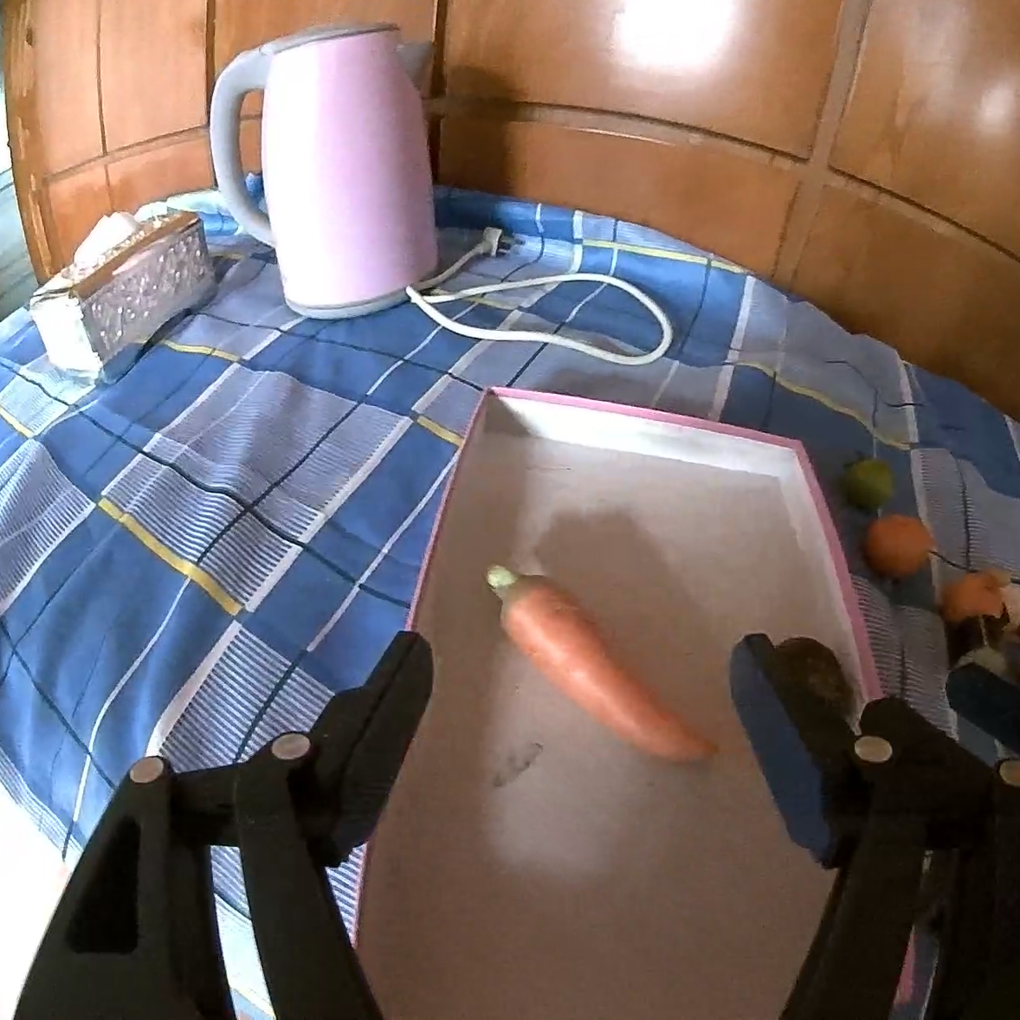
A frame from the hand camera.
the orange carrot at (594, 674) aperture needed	21 millimeters
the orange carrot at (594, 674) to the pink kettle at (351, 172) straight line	372 millimeters
